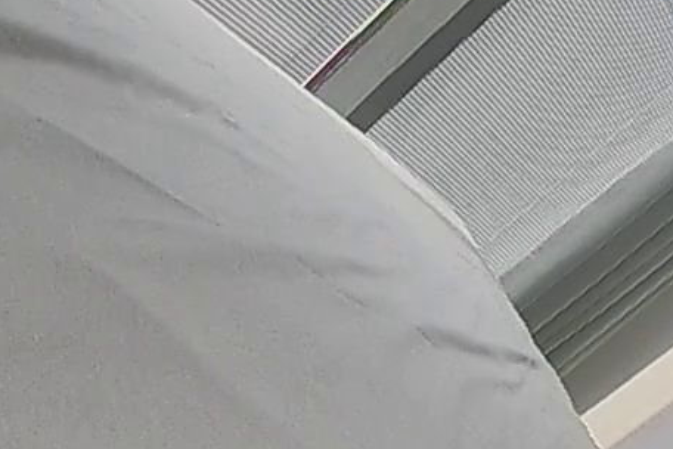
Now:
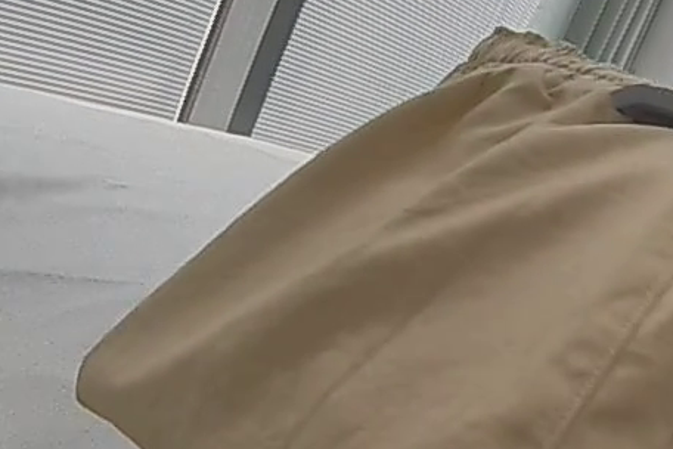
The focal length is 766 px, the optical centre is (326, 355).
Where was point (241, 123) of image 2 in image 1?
[363, 116]
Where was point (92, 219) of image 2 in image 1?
[197, 143]
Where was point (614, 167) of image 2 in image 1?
moved
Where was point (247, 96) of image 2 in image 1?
[379, 95]
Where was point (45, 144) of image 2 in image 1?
[180, 53]
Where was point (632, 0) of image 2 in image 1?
out of view
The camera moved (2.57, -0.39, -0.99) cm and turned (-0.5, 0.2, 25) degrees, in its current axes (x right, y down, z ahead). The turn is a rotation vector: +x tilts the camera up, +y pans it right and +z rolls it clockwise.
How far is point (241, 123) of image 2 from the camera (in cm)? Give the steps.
Match in image 1: (363, 116)
Lens distortion: small
With the camera's turn undone = (363, 116) rotated by (0.5, -0.2, -25) degrees = (254, 116)
Parallax in x = 254 - 241 = 13 px
Pixels from centre = 254 - 326 = -72 px
Depth = (focal length * move right - pixels from centre * move ahead) / parallax = (766 * 2.57 - (-72) * (-0.99)) / 13 = (1968.62 - 71.28) / 13 = 1897.34 / 13 = 145.9 cm
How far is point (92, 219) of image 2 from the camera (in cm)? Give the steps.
Match in image 1: (197, 143)
Lens distortion: too large to triangulate
Estimated depth ~ 72.9 cm
